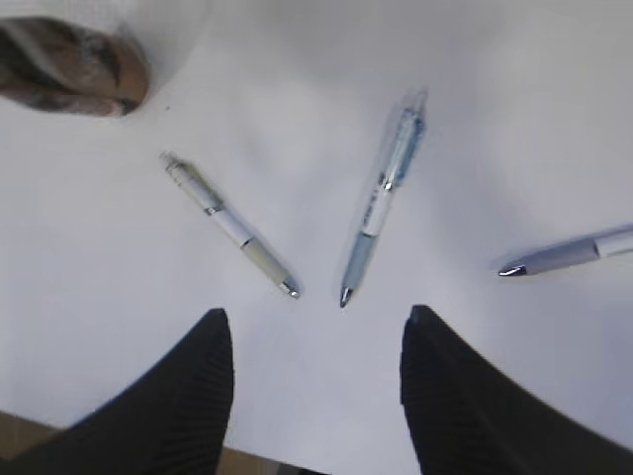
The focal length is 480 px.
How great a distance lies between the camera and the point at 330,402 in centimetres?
36.3

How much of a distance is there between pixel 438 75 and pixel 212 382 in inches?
10.22

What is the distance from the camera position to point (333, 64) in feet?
1.069

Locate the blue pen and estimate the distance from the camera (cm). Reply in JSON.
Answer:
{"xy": [381, 198], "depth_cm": 32.0}

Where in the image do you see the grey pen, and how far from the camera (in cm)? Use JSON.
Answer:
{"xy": [569, 253], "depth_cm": 28.9}

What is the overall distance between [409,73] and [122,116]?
8.77 inches

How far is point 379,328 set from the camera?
34.2 centimetres

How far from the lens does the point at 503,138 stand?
11.76 inches

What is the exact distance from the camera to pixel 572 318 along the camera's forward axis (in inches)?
11.86

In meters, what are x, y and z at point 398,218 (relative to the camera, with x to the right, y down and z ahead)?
(0.053, 0.000, 0.325)

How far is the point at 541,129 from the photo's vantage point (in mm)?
292

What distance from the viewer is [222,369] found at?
10.6 cm

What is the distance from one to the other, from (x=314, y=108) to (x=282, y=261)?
0.370ft

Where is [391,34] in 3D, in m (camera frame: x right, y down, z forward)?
(0.046, -0.118, 0.312)

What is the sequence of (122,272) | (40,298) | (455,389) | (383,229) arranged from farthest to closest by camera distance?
(40,298), (122,272), (383,229), (455,389)

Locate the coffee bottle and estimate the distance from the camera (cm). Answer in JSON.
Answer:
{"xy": [69, 68], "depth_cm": 30.0}

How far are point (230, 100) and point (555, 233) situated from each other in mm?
235

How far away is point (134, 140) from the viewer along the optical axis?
15.17 inches

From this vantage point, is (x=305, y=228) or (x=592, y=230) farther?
(x=305, y=228)

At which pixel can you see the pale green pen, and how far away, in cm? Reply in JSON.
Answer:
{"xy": [228, 225], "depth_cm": 35.6}

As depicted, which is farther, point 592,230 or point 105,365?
point 105,365
